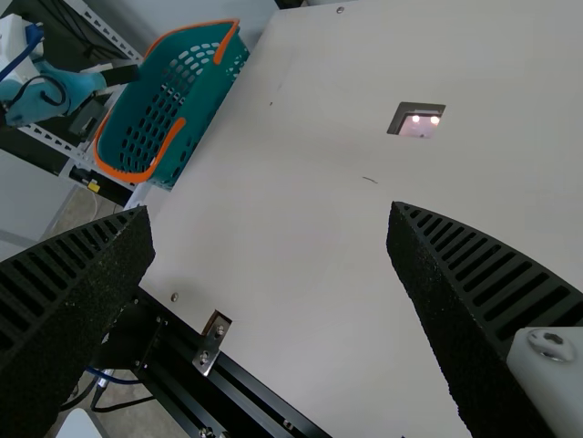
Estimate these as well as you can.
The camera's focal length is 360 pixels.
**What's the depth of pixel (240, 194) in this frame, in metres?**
about 0.58 metres

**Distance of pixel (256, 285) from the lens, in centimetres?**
about 49 centimetres

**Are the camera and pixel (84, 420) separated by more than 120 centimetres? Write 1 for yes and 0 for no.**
0

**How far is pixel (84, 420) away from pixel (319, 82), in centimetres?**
about 67 centimetres

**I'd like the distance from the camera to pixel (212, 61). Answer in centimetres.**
about 66 centimetres

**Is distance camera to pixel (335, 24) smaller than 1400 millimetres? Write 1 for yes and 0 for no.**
1

